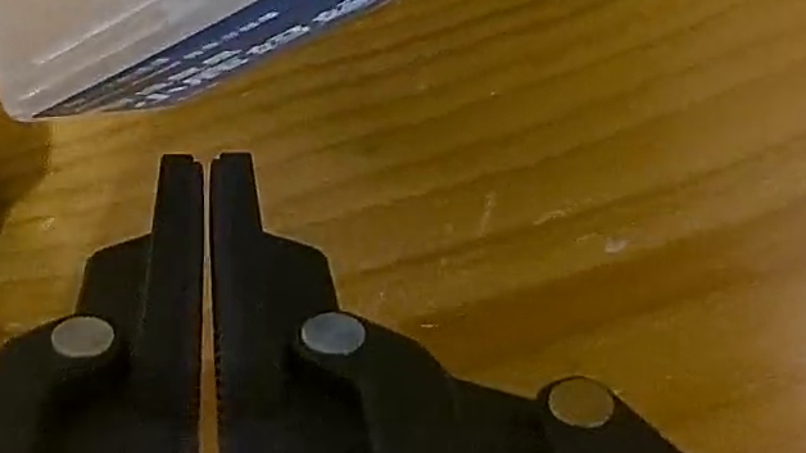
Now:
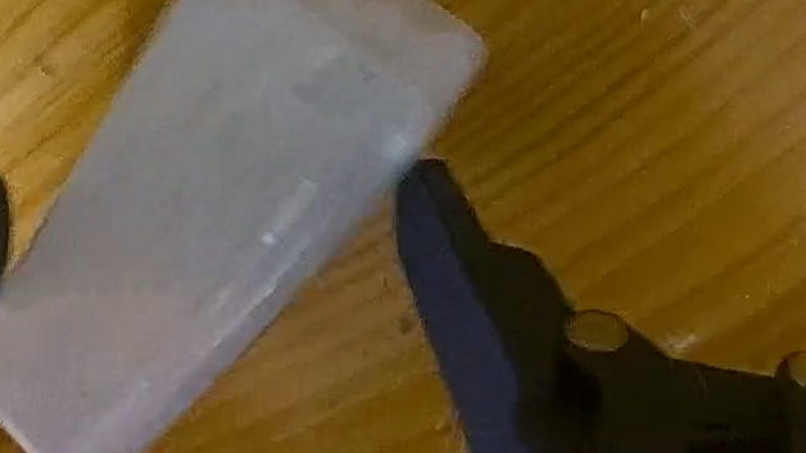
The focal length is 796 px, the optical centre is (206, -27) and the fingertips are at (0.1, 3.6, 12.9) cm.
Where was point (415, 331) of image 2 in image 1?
[381, 155]
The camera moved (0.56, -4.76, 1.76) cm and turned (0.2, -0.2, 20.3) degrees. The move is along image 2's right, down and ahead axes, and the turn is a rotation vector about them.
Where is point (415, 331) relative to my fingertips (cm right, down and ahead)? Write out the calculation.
Match in image 1: (381, 155)
Lens distortion: too large to triangulate
Estimated depth ≈ 14.3 cm
Right of the camera ≈ 4.1 cm
Down from the camera ≈ 7.1 cm
Offset = (right, down, depth) - fingertips = (4.1, 7.1, 14.3) - (0.1, 3.6, 12.9) = (4.0, 3.5, 1.4) cm
Would the fingertips close on that exact spot? no
